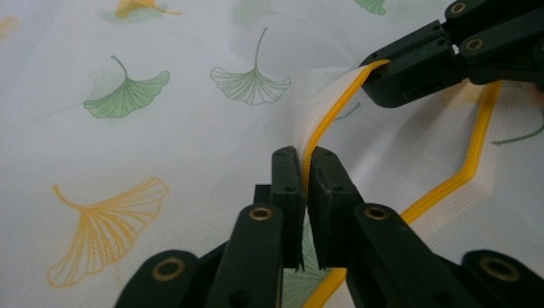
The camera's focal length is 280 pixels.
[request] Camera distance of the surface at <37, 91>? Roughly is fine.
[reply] approximately 19 cm
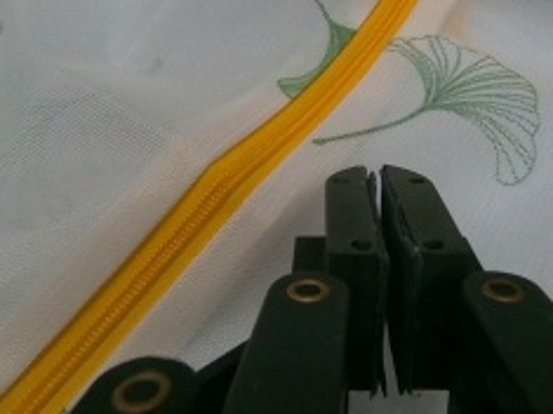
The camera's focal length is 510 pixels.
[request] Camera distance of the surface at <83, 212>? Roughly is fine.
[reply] approximately 12 cm
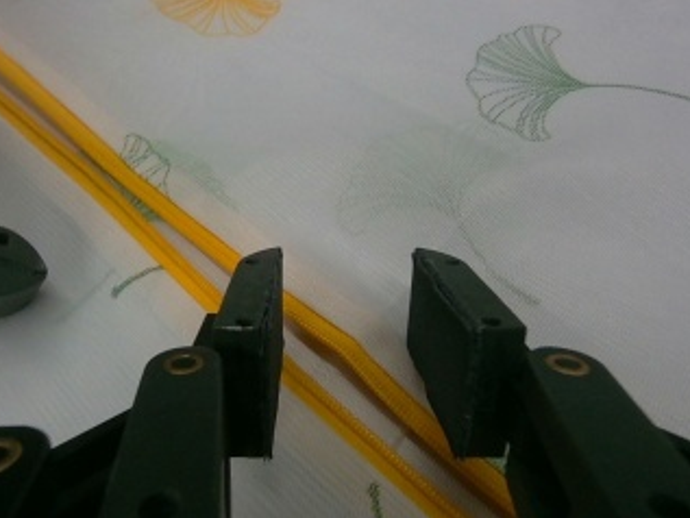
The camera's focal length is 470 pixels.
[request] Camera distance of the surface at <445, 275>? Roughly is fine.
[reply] approximately 8 cm
